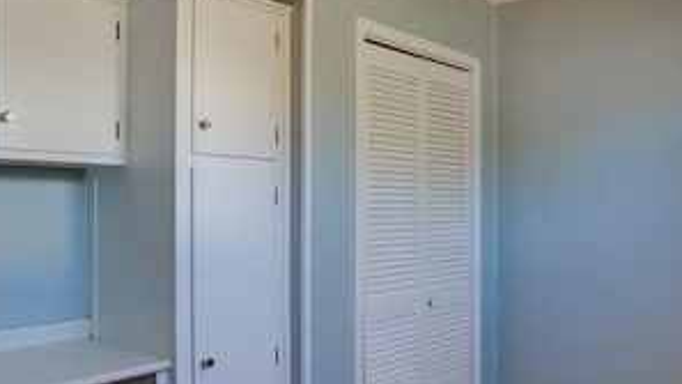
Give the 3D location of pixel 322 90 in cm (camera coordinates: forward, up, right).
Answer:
(268, 39, -6)

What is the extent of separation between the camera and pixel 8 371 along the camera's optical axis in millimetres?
2243

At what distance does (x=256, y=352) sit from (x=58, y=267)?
844 mm

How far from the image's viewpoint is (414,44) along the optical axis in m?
3.06

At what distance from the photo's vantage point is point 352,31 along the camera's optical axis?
9.17 ft

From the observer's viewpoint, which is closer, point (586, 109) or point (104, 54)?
point (104, 54)

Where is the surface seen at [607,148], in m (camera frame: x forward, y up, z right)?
(3.11, 0.21, 1.28)

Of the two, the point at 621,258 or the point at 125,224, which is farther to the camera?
the point at 621,258

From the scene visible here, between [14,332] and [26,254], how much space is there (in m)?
0.29

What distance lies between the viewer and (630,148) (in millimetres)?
3031

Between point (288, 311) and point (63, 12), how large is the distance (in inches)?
51.4

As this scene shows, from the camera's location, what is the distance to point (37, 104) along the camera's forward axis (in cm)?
239

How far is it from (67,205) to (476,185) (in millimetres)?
1887

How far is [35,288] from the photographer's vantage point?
263cm

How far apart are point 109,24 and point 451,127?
5.13 ft

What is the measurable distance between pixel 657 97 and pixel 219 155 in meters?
1.96

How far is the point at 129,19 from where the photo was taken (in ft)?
8.54

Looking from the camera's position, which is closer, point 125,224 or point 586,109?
point 125,224

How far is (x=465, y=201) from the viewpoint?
11.0 feet

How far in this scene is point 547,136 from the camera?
3.35 meters

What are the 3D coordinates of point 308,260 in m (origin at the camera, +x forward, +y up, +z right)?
(2.59, -0.27, -0.11)
